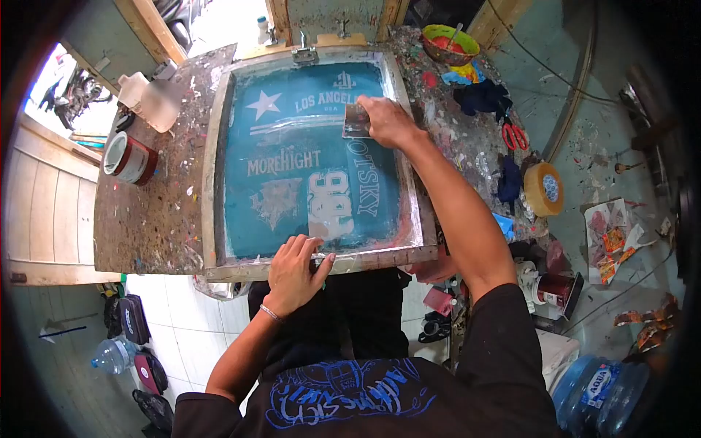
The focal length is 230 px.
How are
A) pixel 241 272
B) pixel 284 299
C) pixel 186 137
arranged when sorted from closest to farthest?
pixel 284 299 < pixel 241 272 < pixel 186 137

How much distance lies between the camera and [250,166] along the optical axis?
440mm

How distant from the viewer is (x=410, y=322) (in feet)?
3.400

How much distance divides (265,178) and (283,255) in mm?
183

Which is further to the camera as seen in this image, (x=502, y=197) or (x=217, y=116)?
(x=502, y=197)

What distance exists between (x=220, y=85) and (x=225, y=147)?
0.185 m

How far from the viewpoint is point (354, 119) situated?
1.252ft

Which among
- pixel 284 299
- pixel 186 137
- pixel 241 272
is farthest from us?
pixel 186 137

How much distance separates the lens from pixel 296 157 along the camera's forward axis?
448 mm

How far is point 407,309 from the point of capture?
1047 mm

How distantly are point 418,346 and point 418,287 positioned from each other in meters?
0.328

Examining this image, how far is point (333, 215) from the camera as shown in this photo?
17.44 inches

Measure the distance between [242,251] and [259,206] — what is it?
9.8 cm

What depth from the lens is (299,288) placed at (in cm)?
34.2

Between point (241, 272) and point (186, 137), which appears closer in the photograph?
point (241, 272)

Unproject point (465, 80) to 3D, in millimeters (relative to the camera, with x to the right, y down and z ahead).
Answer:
(338, -424, 490)

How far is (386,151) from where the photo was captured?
462mm

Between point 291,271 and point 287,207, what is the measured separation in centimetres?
14.4

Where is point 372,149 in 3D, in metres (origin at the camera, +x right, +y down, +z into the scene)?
(0.049, -0.164, 0.461)

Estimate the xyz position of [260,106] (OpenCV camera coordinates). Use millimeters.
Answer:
(-214, -289, 456)

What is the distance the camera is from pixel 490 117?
500 millimetres

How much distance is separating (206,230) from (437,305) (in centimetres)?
91.3

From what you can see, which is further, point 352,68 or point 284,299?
point 352,68
